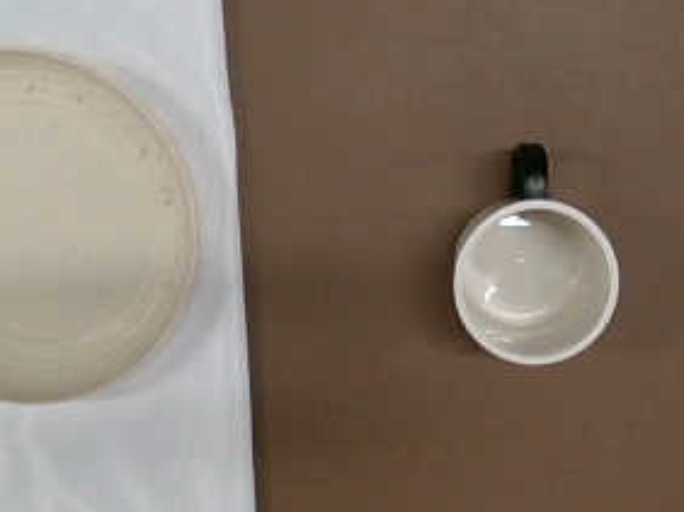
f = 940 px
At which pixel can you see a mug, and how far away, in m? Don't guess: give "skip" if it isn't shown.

x=537, y=280, 0.61 meters

